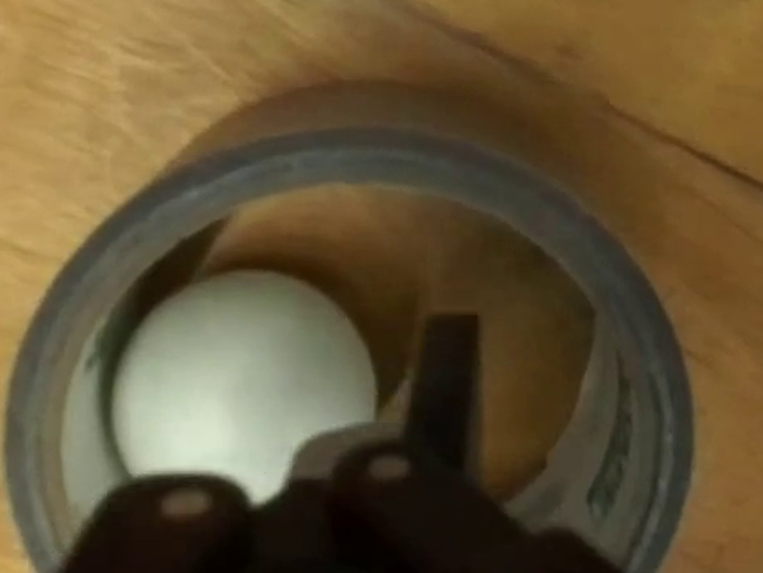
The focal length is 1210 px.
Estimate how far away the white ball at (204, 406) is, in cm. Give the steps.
Actual span ≈ 3.9 cm
Edges: (125, 466), (338, 307)
Span in pixels = √((338 − 125)² + (466 − 307)²) = 266 px
Depth = focal length × actual span ÷ span in pixels = 1210 × 3.9 ÷ 266 = 17.7 cm
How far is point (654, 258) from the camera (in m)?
0.212
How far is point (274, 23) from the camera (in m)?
0.197
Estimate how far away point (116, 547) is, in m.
0.105
